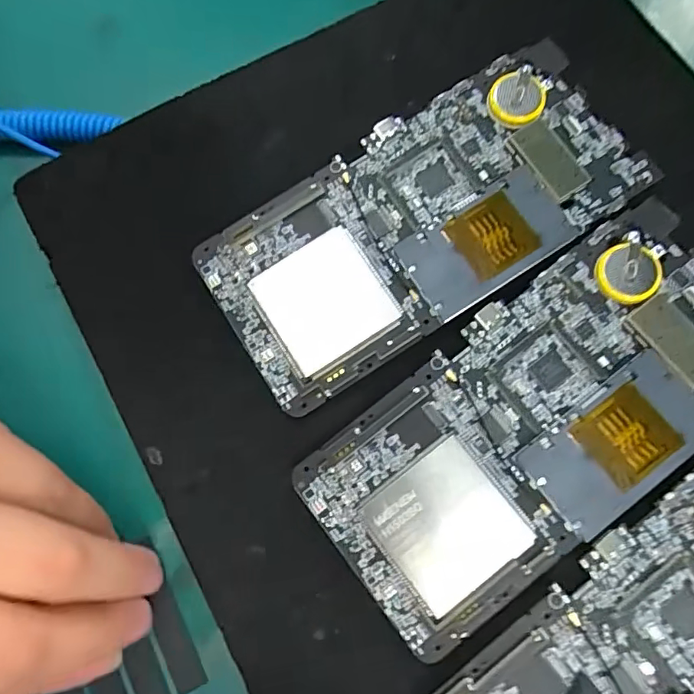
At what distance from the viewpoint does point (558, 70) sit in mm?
191

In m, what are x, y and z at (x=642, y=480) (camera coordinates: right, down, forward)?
(0.090, 0.041, 0.158)

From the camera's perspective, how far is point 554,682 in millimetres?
152

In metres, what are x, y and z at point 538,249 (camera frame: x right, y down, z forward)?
(0.066, -0.033, 0.177)

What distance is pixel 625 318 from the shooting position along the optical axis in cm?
17.1

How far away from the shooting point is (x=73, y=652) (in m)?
0.14

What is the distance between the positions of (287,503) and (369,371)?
0.05m

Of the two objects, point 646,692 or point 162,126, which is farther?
point 162,126

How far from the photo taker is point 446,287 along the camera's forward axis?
6.95 inches

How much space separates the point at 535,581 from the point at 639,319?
3.53 inches

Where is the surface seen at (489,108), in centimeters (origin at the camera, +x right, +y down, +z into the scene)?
(5.2, -8.7, 18.9)

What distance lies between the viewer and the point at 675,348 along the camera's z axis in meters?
0.17

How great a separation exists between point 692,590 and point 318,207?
17.0 cm

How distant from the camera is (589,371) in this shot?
170 millimetres

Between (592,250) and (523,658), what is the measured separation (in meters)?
0.13

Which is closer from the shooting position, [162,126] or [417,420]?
[417,420]

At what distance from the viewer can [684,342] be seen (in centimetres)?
16.5

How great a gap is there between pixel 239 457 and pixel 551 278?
12.3 centimetres

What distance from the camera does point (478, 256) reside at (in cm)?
17.8

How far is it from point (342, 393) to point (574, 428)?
76 mm

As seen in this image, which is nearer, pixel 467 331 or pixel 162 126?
pixel 467 331
